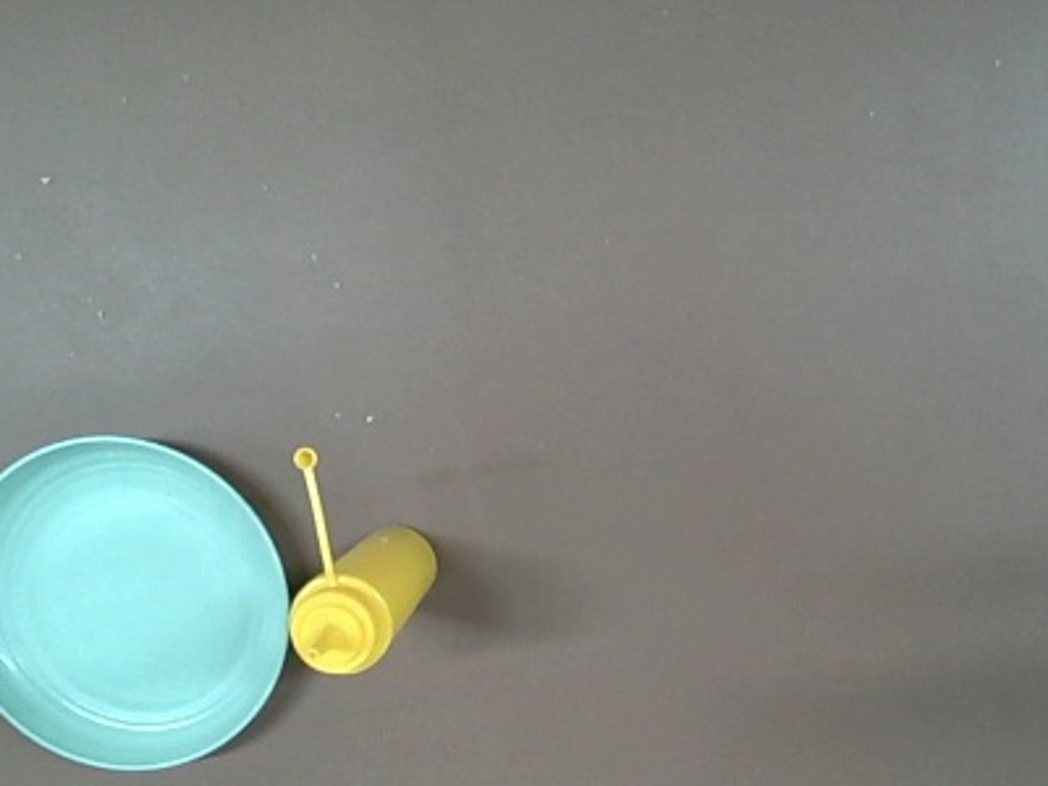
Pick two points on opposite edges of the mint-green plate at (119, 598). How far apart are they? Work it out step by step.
Actual span ≈ 19.7 cm
Opposite edges: (119, 438), (119, 768)
Apparent span = 768 - 438 = 330 px
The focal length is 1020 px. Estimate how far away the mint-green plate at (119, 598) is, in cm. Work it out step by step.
Distance = focal length × actual span / apparent span = 1020 × 19.7 / 330 = 60.9 cm
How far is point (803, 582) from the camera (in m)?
0.599
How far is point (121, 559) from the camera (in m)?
0.599
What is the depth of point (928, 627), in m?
0.603
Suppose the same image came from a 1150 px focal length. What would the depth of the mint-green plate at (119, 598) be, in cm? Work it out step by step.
Distance = focal length × actual span / apparent span = 1150 × 19.7 / 330 = 68.7 cm
